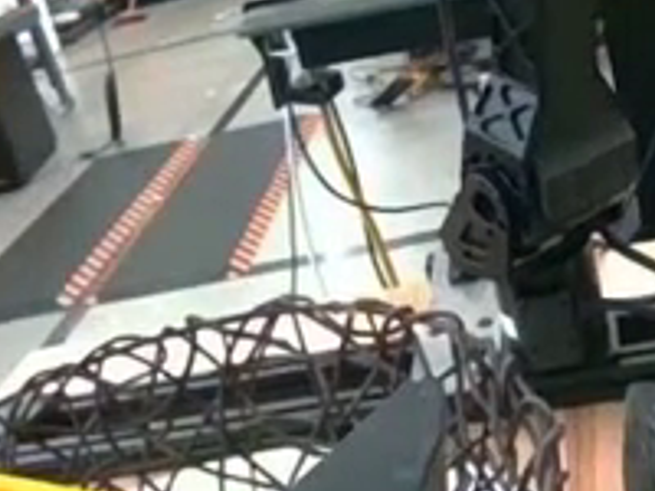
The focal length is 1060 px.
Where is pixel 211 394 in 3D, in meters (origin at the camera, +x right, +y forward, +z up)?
(-0.067, 0.641, -0.088)

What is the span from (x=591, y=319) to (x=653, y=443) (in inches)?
18.50

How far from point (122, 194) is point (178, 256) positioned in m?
0.714

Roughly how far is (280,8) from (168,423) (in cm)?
53.1

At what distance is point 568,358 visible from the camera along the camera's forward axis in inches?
21.53

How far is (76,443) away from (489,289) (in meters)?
0.256

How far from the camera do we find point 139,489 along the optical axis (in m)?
0.586

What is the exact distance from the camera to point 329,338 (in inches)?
25.94

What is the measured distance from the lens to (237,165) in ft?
12.404

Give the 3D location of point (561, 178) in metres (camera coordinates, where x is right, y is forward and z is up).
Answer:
(0.111, 0.494, 0.032)

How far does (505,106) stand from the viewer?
495 millimetres

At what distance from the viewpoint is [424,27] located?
0.976m

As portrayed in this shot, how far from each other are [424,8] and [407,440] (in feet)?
2.985

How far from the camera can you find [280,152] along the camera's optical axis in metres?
3.772

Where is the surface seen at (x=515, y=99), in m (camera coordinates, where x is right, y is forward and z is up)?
(0.088, 0.488, 0.068)

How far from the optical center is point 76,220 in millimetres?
3704

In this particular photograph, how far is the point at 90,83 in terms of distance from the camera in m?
5.181

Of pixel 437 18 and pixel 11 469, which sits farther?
pixel 437 18

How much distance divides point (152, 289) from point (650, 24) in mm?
2286
